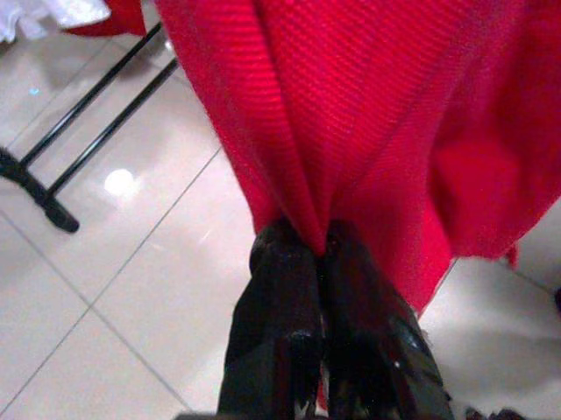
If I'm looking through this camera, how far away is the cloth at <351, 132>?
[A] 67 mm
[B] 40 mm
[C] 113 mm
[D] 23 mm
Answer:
A
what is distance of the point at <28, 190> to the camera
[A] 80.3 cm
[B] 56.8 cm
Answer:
A
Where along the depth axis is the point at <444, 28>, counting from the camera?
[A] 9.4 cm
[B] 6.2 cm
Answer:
B
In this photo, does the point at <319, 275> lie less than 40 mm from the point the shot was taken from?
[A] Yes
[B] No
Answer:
B
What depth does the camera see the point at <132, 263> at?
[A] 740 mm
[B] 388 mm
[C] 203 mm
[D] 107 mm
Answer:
A
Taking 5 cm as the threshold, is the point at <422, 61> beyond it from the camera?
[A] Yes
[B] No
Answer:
A
